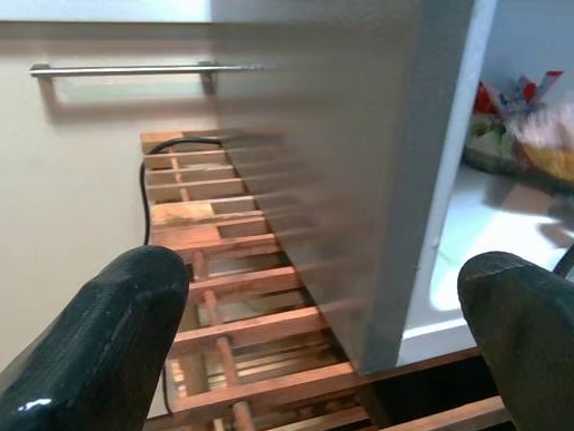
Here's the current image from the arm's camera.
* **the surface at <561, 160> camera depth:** 31.7 cm
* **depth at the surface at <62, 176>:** 54.8 cm
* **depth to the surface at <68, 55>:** 48.9 cm
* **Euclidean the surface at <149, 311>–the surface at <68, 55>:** 50.1 cm
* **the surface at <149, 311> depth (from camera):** 7.6 cm
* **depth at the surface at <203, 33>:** 52.3 cm
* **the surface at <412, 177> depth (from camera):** 17.4 cm
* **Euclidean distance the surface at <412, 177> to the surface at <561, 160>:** 20.6 cm
